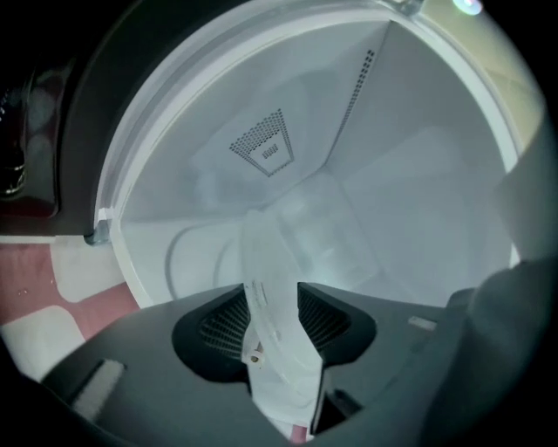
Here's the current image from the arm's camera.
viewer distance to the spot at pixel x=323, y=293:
73mm
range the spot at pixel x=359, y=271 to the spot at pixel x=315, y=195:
191mm
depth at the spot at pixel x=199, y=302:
62mm
